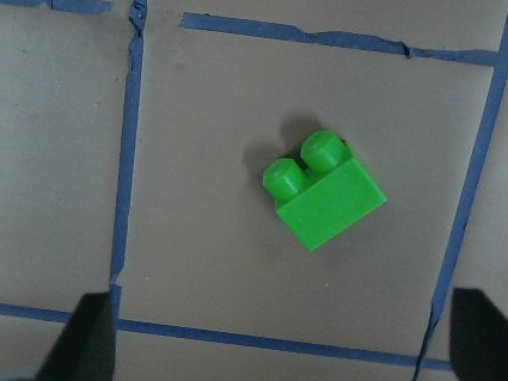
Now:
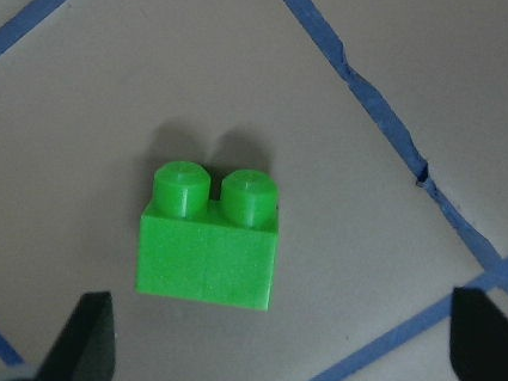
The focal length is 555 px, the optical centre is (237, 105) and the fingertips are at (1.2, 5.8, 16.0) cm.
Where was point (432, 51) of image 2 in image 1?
out of view
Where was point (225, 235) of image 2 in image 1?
[327, 182]
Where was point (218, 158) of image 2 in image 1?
[288, 145]
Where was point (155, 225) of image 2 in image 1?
[287, 209]
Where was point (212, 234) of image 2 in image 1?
[320, 188]
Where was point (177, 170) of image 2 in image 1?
[272, 171]
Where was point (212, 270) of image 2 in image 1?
[337, 206]
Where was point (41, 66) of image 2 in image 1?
[155, 183]
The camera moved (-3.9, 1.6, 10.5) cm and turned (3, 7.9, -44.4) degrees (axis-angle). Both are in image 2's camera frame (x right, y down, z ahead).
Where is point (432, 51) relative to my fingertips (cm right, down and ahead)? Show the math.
Match in image 1: out of view, so can't triangulate
Estimated depth: about 25.6 cm
Right of the camera = (x - centre x) * depth / focal length = (432 - 237) * 25.6 / 555 = 9.0 cm
Down from the camera = (y - centre y) * depth / focal length = (51 - 105) * 25.6 / 555 = -2.5 cm
Offset = (right, down, depth) - fingertips = (9.0, -2.5, 25.6) - (1.2, 5.8, 16.0) = (7.8, -8.3, 9.6) cm
Between the fingers? no
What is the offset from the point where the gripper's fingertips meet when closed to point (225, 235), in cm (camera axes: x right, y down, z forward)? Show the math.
Match in image 1: (327, 182)
Lens distortion: small
Corrected for the turn = (327, 182) rotated by (-3, -7.9, 44.4) degrees = (167, 222)
Disparity in x = 167 - 225 = -58 px
Pixels from centre = 167 - 237 = -70 px
Depth = (focal length * move right - pixels from centre * move ahead) / disparity = (555 * (-3.9) - (-70) * 10.5) / (-58) = (-2164.5 - (-735)) / (-58) = -1429.5 / (-58) = 24.6 cm
Right of the camera = (x - centre x) * depth / focal length = (225 - 237) * 24.6 / 555 = -0.5 cm
Down from the camera = (y - centre y) * depth / focal length = (235 - 105) * 24.6 / 555 = 5.8 cm
Offset = (right, down, depth) - fingertips = (-0.5, 5.8, 24.6) - (1.2, 5.8, 16.0) = (-1.7, 0.0, 8.6) cm
Between the fingers? no
